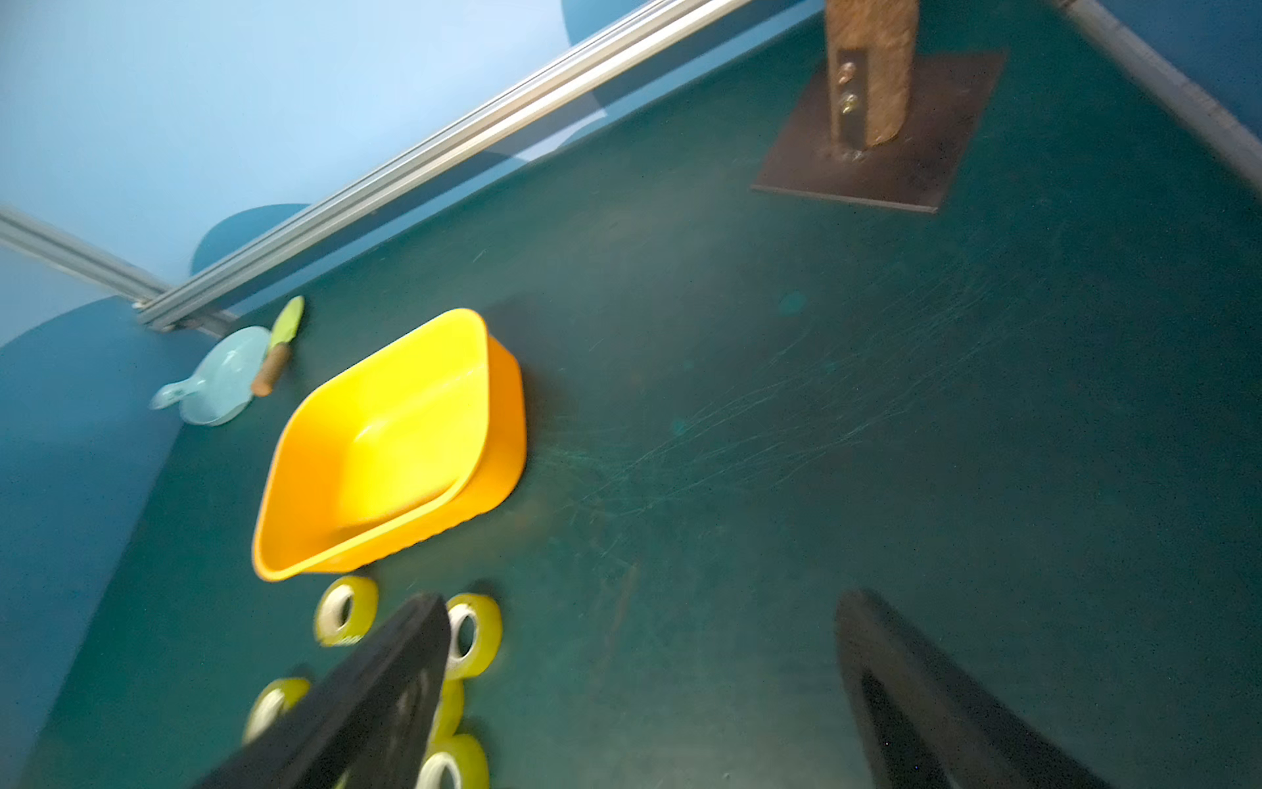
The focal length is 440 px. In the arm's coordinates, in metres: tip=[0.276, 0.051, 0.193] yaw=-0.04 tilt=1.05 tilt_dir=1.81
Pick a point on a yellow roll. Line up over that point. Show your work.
Yellow roll: pixel (453, 713)
Spot straight below the gripper: (780, 648)
Error right in the image ≈ -0.219 m
Error up in the image ≈ -0.037 m
Image right, in the arm's axes = (cos(yaw), sin(yaw)) = (cos(-0.04), sin(-0.04)) = (0.999, -0.040)
Image up, in the arm's axes = (-sin(yaw), cos(yaw)) = (0.040, 0.999)
Move = error right × image right + error up × image up = -0.219 × (0.999, -0.040) + (-0.037) × (0.040, 0.999) = (-0.220, -0.028) m
Goal = tip + move = (0.276, 0.051) + (-0.220, -0.028) = (0.056, 0.023) m
Distance to move = √((-0.220)² + (-0.028)²) = 0.222 m
Already lined up (within 0.02 m)? 0.222 ≥ 0.02, so no
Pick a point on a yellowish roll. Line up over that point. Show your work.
Yellowish roll: pixel (457, 757)
Spot straight below the gripper: (780, 648)
Error right in the image ≈ -0.203 m
Error up in the image ≈ -0.057 m
Image right, in the arm's axes = (cos(yaw), sin(yaw)) = (cos(-0.04), sin(-0.04)) = (0.999, -0.040)
Image up, in the arm's axes = (-sin(yaw), cos(yaw)) = (0.040, 0.999)
Move = error right × image right + error up × image up = -0.203 × (0.999, -0.040) + (-0.057) × (0.040, 0.999) = (-0.205, -0.049) m
Goal = tip + move = (0.276, 0.051) + (-0.205, -0.049) = (0.071, 0.002) m
Distance to move = √((-0.205)² + (-0.049)²) = 0.211 m
Already lined up (within 0.02 m)? 0.211 ≥ 0.02, so no
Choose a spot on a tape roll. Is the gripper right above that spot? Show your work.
Tape roll: pixel (348, 603)
Spot straight below the gripper: (780, 648)
Error right in the image ≈ -0.359 m
Error up in the image ≈ 0.030 m
Image right, in the arm's axes = (cos(yaw), sin(yaw)) = (cos(-0.04), sin(-0.04)) = (0.999, -0.040)
Image up, in the arm's axes = (-sin(yaw), cos(yaw)) = (0.040, 0.999)
Move = error right × image right + error up × image up = -0.359 × (0.999, -0.040) + 0.030 × (0.040, 0.999) = (-0.357, 0.044) m
Goal = tip + move = (0.276, 0.051) + (-0.357, 0.044) = (-0.081, 0.095) m
Distance to move = √((-0.357)² + 0.044²) = 0.360 m
Lined up (within 0.02 m)? 0.360 ≥ 0.02, so no
